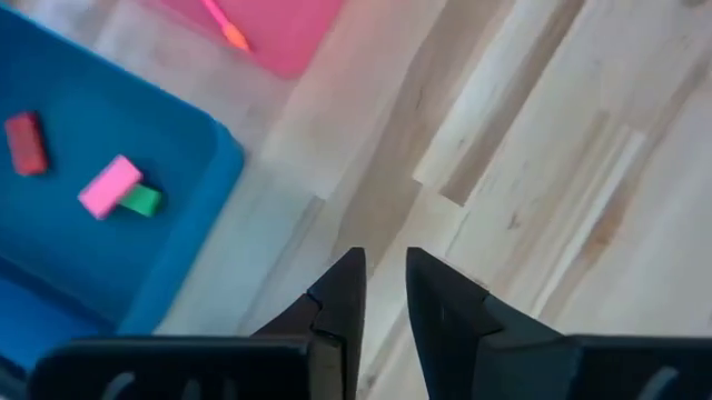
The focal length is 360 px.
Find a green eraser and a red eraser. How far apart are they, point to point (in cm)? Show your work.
Green eraser: at (141, 200), depth ≈ 26.7 cm
Red eraser: at (20, 126), depth ≈ 27.1 cm
Gap in the image plane ≈ 11.1 cm
Depth gap = 27.1 − 26.7 = 0.4 cm
Distance = √(gap in the image plane² + depth gap²) = √(11.1² + 0.4²) = 11.1 cm
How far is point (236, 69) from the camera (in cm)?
27.3
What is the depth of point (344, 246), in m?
0.268
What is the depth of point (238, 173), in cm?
26.7
